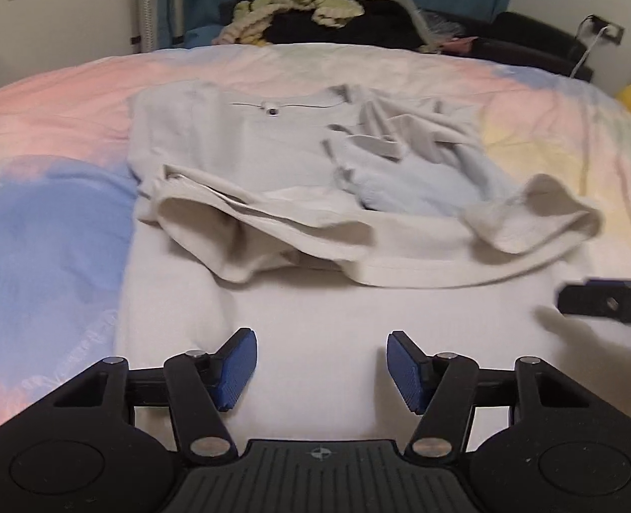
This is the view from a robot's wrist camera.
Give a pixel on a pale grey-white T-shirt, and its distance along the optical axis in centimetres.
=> (x=275, y=148), 32.4 cm
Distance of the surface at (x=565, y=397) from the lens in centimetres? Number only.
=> 7.4
